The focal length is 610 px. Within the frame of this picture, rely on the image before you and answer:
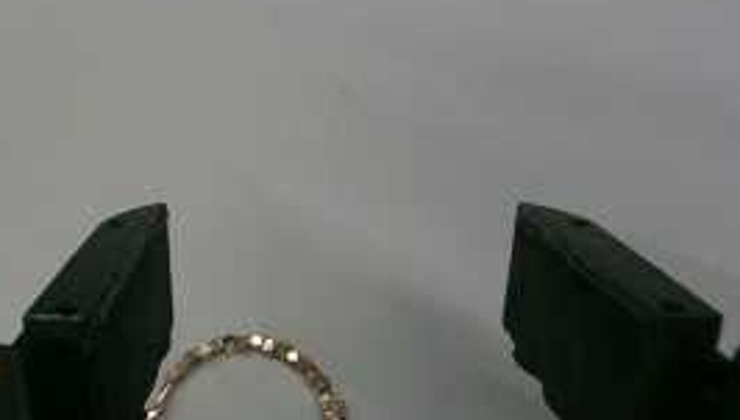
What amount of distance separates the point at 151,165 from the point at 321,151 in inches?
1.81

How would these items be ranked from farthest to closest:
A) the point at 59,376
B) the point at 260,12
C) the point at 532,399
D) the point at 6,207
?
the point at 260,12, the point at 6,207, the point at 532,399, the point at 59,376

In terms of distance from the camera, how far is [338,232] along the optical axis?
14.7cm

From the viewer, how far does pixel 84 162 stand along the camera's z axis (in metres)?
0.158

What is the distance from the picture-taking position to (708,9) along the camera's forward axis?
0.177 metres

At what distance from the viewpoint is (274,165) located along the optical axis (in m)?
0.156

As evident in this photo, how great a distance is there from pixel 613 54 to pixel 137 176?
0.430 ft

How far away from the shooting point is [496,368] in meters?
0.131

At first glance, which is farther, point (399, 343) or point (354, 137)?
point (354, 137)

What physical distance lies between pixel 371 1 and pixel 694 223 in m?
0.104

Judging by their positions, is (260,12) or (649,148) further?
(260,12)

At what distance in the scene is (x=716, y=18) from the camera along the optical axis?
175 mm

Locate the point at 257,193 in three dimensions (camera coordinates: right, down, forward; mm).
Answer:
(-29, -4, 152)

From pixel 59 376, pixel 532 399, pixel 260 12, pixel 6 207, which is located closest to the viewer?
pixel 59 376

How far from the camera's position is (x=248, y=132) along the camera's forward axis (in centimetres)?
16.1

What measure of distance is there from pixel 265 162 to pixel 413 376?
2.58 inches

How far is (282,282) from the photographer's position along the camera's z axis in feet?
0.462

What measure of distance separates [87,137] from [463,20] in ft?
0.368

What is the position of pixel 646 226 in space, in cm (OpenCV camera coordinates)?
(6.2, 0.4, 14.6)

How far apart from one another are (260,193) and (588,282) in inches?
3.60

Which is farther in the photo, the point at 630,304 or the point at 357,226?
the point at 357,226

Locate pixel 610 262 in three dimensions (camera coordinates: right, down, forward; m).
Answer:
(0.030, 0.007, 0.082)

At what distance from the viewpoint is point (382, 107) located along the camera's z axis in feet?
0.539
